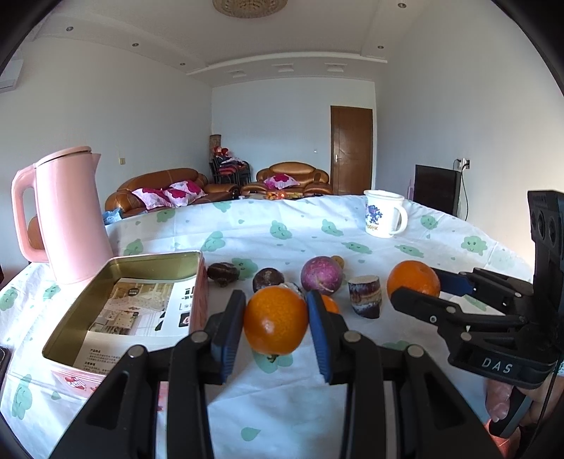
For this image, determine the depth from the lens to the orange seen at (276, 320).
Somewhere near 0.10 metres.
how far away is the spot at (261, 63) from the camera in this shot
Depth: 2.94 metres.
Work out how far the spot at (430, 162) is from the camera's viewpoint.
2.00 metres.
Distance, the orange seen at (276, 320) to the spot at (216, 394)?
They're about 0.10 metres apart.
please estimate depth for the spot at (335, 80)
3.45 metres.
